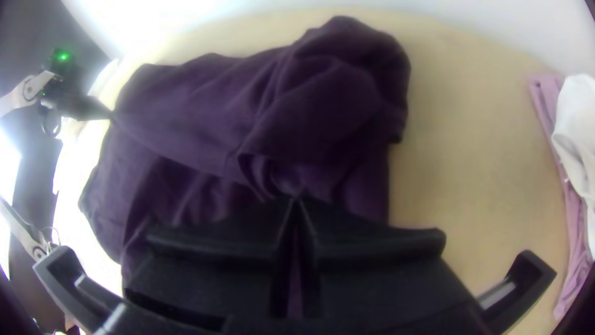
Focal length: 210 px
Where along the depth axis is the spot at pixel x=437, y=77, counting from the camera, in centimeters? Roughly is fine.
Its depth is about 18 cm.
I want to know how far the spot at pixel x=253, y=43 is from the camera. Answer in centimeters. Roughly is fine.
The spot at pixel x=253, y=43 sits about 28 cm away.
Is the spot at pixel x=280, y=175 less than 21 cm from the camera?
yes
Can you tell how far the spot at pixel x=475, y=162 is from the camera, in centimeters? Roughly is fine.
Estimated at 14 cm.
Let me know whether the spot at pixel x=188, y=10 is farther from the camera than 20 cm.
yes
